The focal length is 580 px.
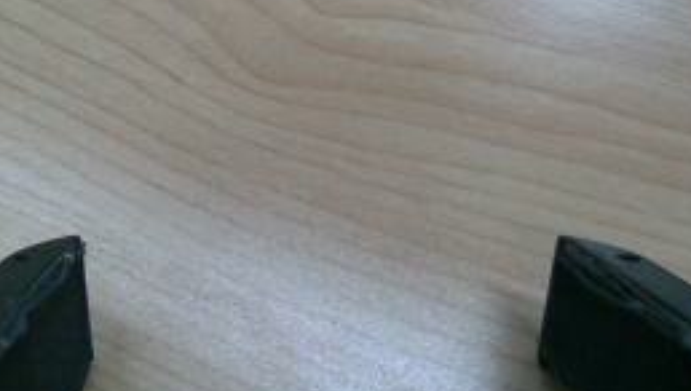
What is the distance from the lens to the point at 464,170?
0.418 ft

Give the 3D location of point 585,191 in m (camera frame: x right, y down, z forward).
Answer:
(0.049, -0.001, 0.128)

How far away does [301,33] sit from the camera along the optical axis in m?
0.143

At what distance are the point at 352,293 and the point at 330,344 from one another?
1.1 centimetres

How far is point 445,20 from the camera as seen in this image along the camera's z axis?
0.149 m

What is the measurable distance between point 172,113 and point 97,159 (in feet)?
0.064

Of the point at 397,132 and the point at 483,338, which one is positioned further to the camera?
the point at 397,132

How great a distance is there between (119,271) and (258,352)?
1.25 inches

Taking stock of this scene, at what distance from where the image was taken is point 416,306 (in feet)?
0.365

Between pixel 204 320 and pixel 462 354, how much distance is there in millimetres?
48

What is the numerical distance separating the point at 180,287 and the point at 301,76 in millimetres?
57

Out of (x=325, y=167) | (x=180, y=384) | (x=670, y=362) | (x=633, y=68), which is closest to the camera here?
(x=670, y=362)

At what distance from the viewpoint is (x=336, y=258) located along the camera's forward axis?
0.115 m

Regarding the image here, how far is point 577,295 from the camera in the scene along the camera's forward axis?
8.5cm

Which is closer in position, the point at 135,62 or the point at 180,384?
the point at 180,384

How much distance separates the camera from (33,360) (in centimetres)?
6.6

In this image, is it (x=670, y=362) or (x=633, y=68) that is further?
(x=633, y=68)

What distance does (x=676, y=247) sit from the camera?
12.3 cm

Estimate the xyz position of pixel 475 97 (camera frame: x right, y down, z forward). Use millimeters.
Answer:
(28, -22, 138)

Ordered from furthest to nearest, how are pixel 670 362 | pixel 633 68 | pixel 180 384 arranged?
pixel 633 68, pixel 180 384, pixel 670 362

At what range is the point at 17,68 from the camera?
0.131 metres

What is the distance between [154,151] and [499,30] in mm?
87

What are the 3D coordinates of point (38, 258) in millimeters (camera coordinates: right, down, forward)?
(-43, 9, 77)
